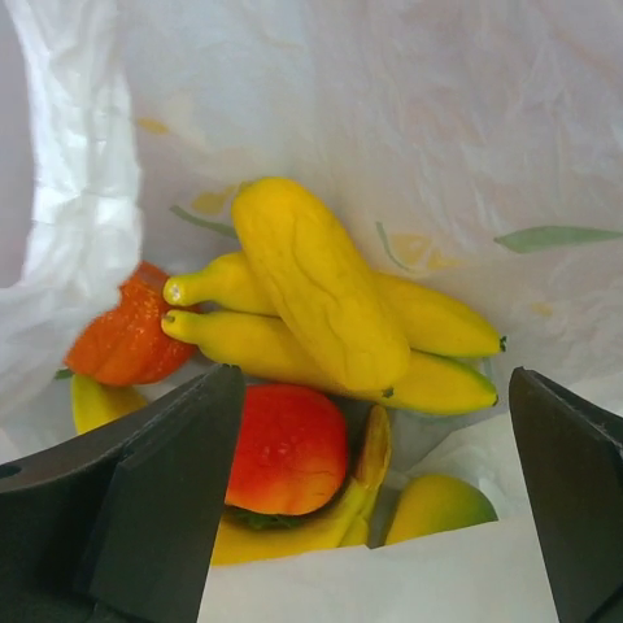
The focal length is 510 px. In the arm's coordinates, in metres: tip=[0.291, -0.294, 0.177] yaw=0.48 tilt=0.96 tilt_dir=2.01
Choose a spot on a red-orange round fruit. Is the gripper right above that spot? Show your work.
Red-orange round fruit: pixel (290, 457)
Spot straight below the gripper: (367, 370)
Error right in the picture: about -0.034 m
Error up in the picture: about -0.041 m
Picture right, in the arm's axes = (cos(yaw), sin(yaw)) = (cos(0.48), sin(0.48)) = (0.887, 0.462)
Picture up, in the arm's axes = (-sin(yaw), cos(yaw)) = (-0.462, 0.887)
Move = error right * picture right + error up * picture up = -0.034 * (0.887, 0.462) + (-0.041) * (-0.462, 0.887) = (-0.011, -0.052) m
New position = tip + move = (0.291, -0.294) + (-0.011, -0.052) = (0.280, -0.346) m
Distance to move = sqrt((-0.011)^2 + (-0.052)^2) = 0.053 m
Lined up (within 0.02 m)? 0.053 >= 0.02, so no
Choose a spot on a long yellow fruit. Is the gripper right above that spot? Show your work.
Long yellow fruit: pixel (306, 265)
Spot straight below the gripper: (367, 370)
Error right in the picture: about -0.025 m
Error up in the picture: about 0.043 m
Picture right, in the arm's axes = (cos(yaw), sin(yaw)) = (cos(0.48), sin(0.48)) = (0.887, 0.462)
Picture up, in the arm's axes = (-sin(yaw), cos(yaw)) = (-0.462, 0.887)
Move = error right * picture right + error up * picture up = -0.025 * (0.887, 0.462) + 0.043 * (-0.462, 0.887) = (-0.042, 0.027) m
New position = tip + move = (0.291, -0.294) + (-0.042, 0.027) = (0.249, -0.267) m
Distance to move = sqrt((-0.042)^2 + 0.027^2) = 0.050 m
Lined up (within 0.02 m)? 0.050 >= 0.02, so no
